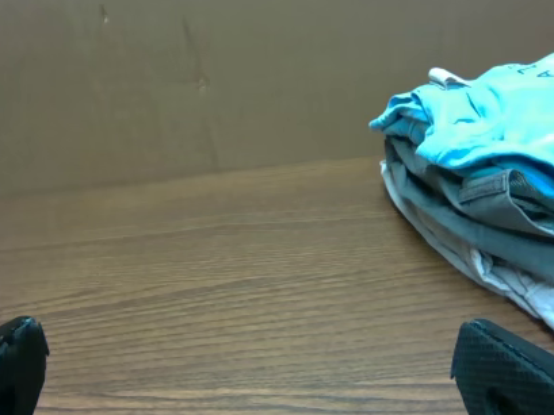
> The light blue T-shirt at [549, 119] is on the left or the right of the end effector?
Right.
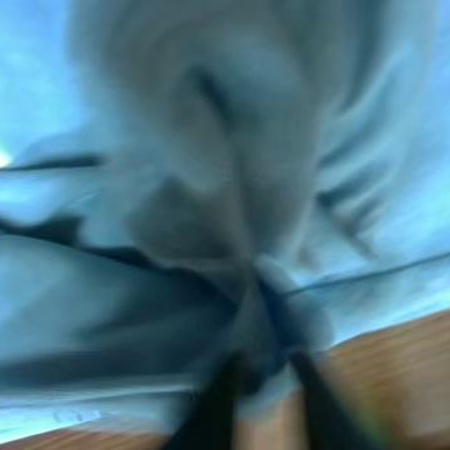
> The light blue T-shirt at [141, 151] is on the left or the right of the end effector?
Left.
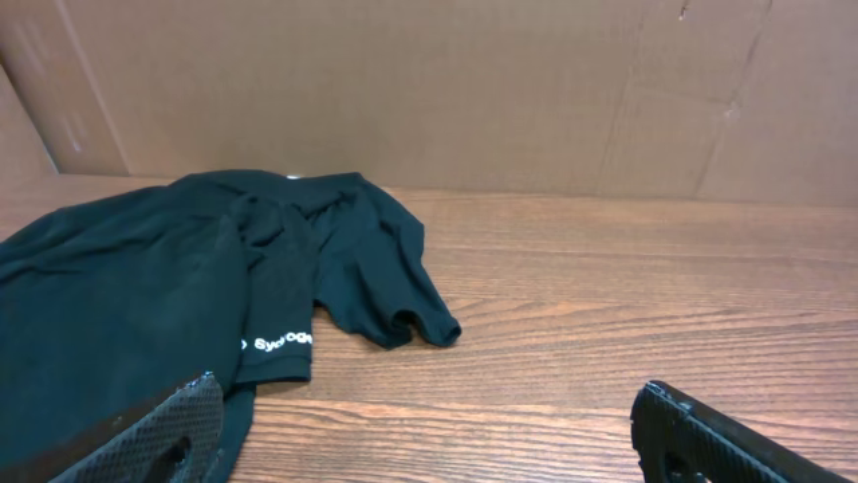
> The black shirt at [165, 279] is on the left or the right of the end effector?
Left.
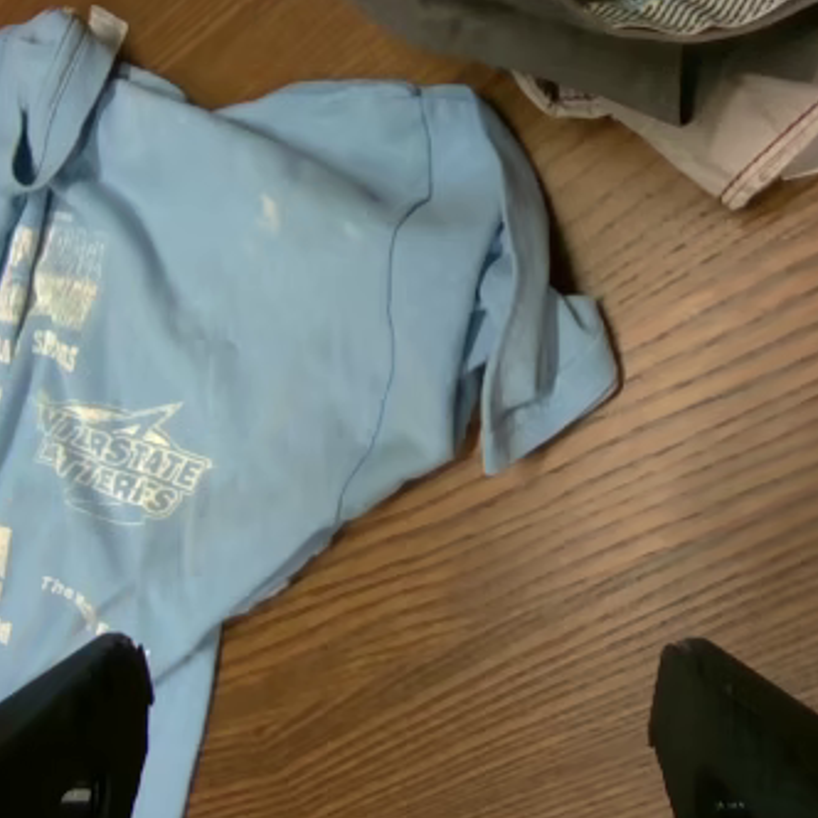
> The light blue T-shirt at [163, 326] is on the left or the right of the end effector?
Left.
